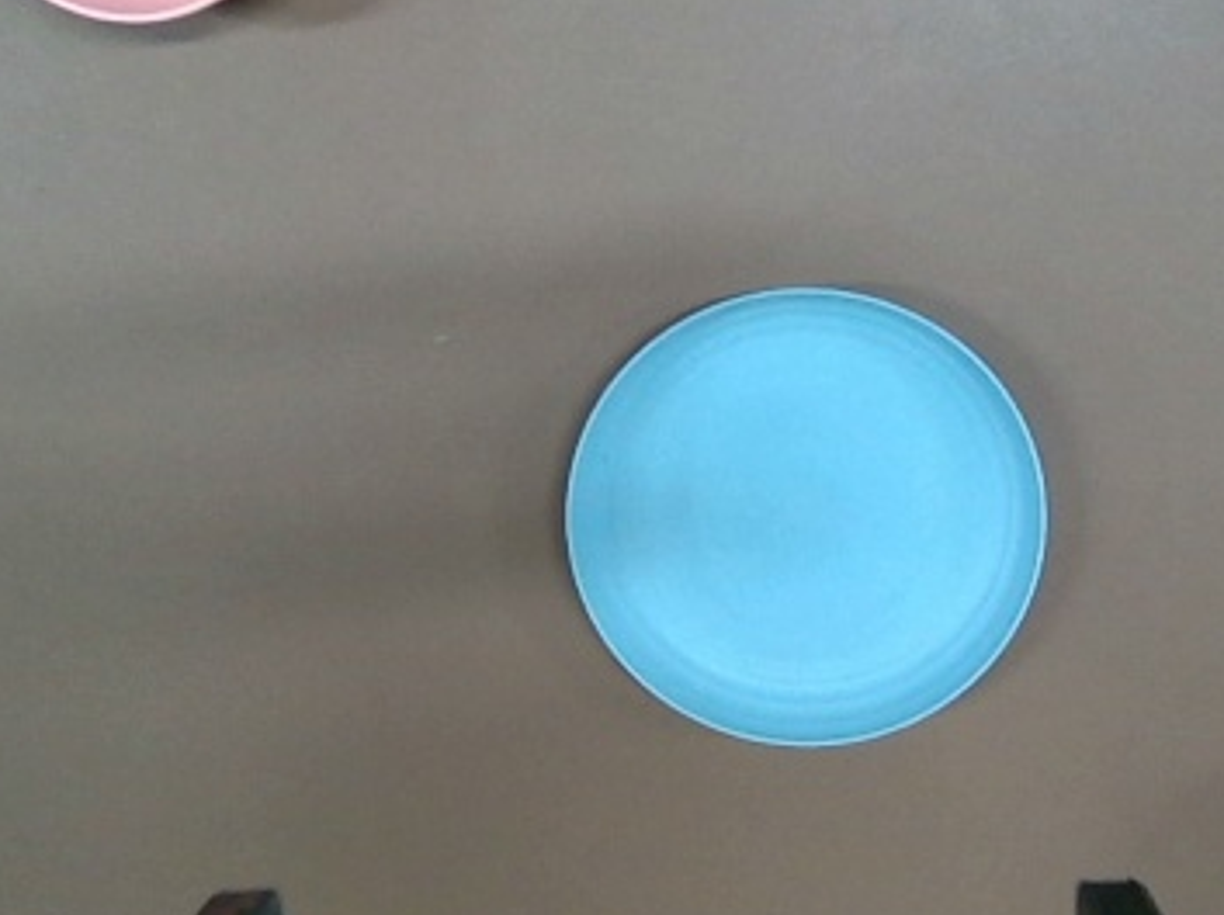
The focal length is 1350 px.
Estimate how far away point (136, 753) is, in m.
0.618
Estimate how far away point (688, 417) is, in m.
0.570
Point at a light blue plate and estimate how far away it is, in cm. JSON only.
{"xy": [809, 476], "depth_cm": 57.6}
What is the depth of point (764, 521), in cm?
58.0
